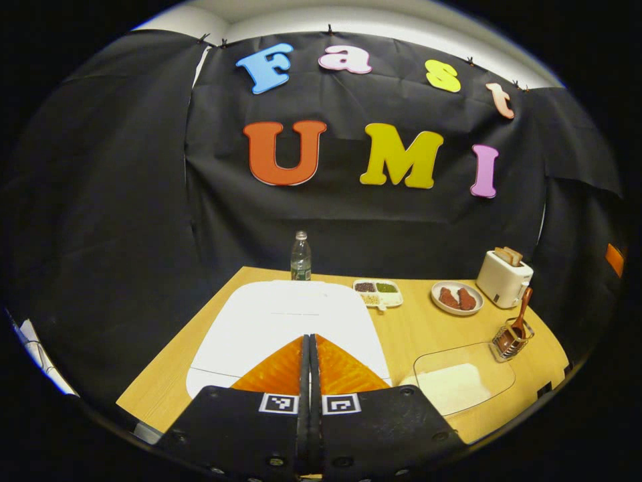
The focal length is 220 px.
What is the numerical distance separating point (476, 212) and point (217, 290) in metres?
1.432

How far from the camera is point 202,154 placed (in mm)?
746

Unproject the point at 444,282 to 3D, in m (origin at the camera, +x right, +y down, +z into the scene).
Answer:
(0.478, 0.178, 0.712)

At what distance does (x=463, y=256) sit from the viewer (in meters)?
0.962

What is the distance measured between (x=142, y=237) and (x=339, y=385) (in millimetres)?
886

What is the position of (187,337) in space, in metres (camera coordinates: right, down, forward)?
(-0.337, 0.276, 0.408)

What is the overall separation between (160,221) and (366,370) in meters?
0.913

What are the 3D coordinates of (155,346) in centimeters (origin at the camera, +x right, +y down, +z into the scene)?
(-76.8, 55.2, 64.2)

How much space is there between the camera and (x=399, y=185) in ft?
2.758

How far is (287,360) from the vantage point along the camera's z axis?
0.109 m

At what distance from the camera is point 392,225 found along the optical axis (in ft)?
2.970

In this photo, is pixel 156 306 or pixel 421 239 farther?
pixel 421 239

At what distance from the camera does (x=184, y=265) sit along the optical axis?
82.7 cm

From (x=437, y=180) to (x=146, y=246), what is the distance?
1.279 meters

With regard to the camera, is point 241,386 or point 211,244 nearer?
point 241,386

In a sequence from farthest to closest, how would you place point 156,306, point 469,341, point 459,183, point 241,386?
point 459,183, point 156,306, point 469,341, point 241,386

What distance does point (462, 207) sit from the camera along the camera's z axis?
0.871 metres

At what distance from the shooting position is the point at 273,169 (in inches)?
31.84

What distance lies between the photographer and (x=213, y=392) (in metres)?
0.060

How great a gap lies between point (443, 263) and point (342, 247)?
1.825ft

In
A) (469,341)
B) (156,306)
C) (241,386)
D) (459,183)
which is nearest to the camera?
(241,386)

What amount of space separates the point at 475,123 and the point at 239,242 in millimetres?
1329

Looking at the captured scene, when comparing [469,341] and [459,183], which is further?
[459,183]
